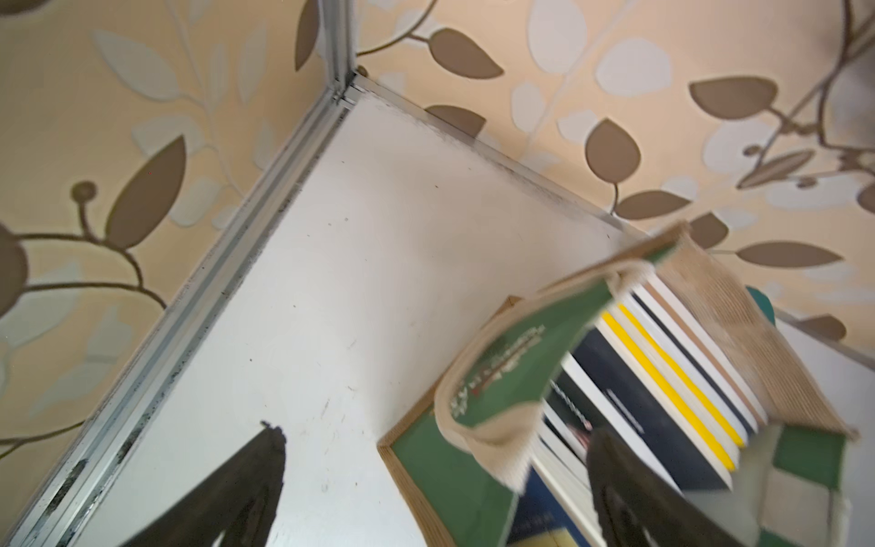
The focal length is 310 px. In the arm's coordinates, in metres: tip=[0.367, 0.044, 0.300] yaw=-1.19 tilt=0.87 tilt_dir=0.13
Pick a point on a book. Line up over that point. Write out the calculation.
Book: pixel (679, 449)
Going straight down, the gripper lands at: (366, 410)
Offset right in the image ~ 0.216 m
Offset up in the image ~ -0.021 m
Image right, in the arm's axes = (cos(yaw), sin(yaw)) = (cos(-1.19), sin(-1.19)) = (0.372, -0.928)
Image up, in the arm's axes = (-sin(yaw), cos(yaw)) = (0.928, 0.372)
Move = offset right * image right + offset up * image up = 0.216 * (0.372, -0.928) + (-0.021) * (0.928, 0.372) = (0.061, -0.208) m
Goal = tip + move = (0.367, 0.044) + (0.061, -0.208) = (0.428, -0.164) m
Length of the move = sqrt(0.061**2 + (-0.208)**2) = 0.217 m
Lined up already (within 0.02 m)? 0.217 >= 0.02, so no
